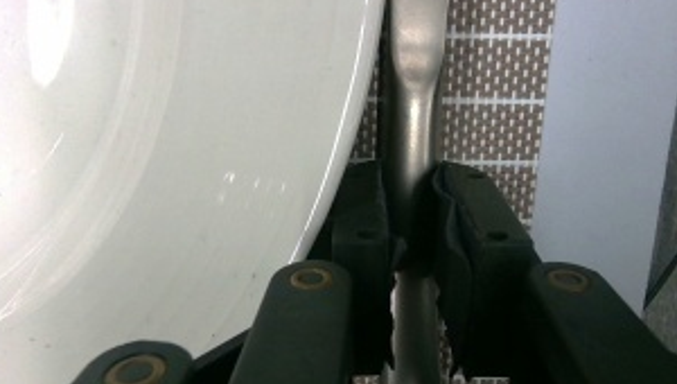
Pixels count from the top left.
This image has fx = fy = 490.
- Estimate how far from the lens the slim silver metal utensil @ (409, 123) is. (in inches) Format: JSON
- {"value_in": 3.8}
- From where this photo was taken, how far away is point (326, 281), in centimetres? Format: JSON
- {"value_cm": 7.2}
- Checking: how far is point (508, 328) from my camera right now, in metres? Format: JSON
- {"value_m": 0.074}
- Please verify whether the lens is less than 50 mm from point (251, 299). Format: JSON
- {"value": false}
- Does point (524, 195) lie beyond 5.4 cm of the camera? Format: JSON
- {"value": true}
